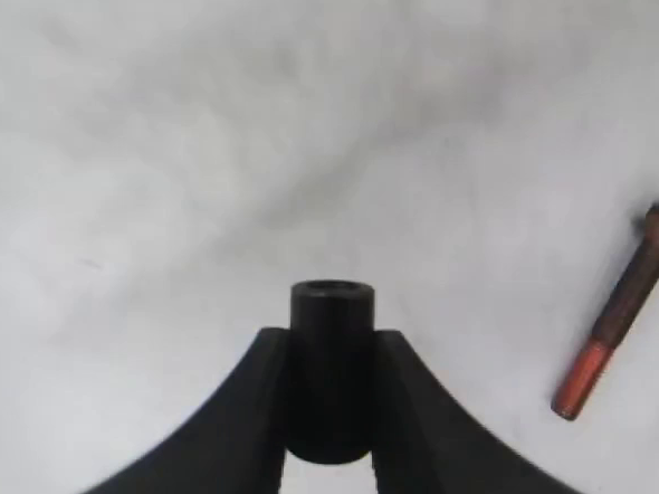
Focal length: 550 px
Query: Which of these two is further from the camera: point (179, 357), the black sleeve at (332, 380)?
Result: Point (179, 357).
Query: camera to the reddish bolt at (620, 313) distance pls
Result: 18.5 centimetres.
Query: What's the distance to point (543, 367) from the camera position?
Result: 19.2 centimetres.
